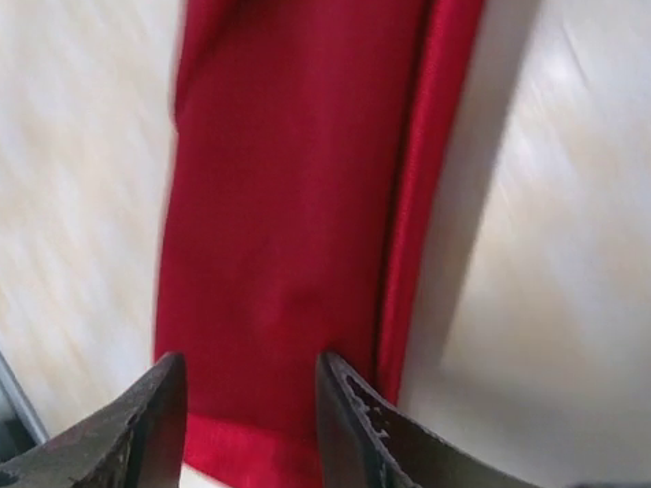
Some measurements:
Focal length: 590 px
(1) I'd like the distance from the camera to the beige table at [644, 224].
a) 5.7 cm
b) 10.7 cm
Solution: b
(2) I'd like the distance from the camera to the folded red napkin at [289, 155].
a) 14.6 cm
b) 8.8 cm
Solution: a
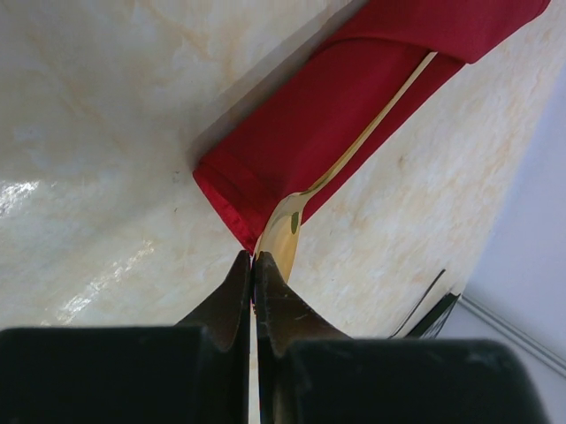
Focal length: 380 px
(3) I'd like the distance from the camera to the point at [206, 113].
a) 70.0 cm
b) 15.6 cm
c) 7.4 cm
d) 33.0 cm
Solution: b
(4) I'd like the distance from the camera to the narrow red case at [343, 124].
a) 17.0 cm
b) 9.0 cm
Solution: a
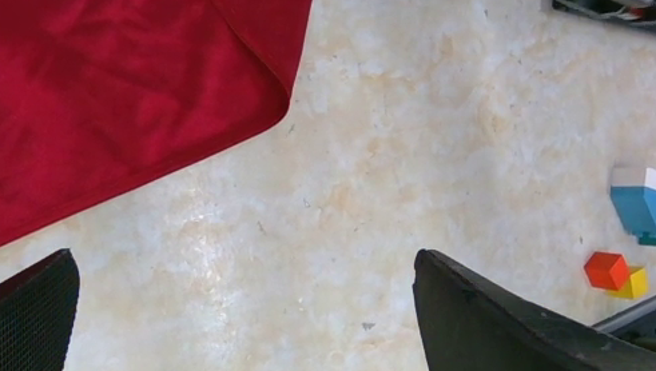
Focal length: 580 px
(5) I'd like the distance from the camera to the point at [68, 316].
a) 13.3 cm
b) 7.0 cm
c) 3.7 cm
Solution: a
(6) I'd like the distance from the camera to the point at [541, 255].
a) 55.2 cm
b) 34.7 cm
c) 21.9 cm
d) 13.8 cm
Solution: a
